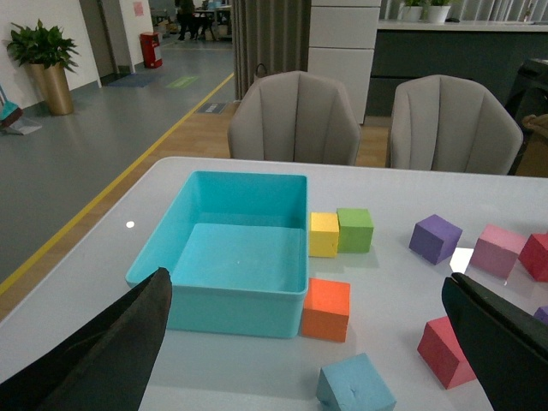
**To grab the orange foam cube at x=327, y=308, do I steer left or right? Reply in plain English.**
In the photo, the orange foam cube at x=327, y=308 is found to the right of the gripper.

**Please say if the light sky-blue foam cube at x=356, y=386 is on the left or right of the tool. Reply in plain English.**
Measured against the claw, the light sky-blue foam cube at x=356, y=386 lies right.

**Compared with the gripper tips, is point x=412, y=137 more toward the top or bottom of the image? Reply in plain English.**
Point x=412, y=137 is nearer the top of the image than the gripper tips.

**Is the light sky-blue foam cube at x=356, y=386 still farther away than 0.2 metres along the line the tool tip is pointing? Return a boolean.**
False

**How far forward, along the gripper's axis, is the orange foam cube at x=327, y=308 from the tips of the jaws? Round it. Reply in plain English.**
In the gripper's forward direction, the gap from the tips to the orange foam cube at x=327, y=308 measures 25 centimetres.

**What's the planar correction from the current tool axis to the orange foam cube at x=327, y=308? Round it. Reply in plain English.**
The in-plane displacement from the gripper axis to the orange foam cube at x=327, y=308 amounts to 6 centimetres to the right and 27 centimetres down.

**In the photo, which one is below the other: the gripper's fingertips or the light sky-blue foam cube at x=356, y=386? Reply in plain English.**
In the photo, the light sky-blue foam cube at x=356, y=386 is below the gripper's fingertips.

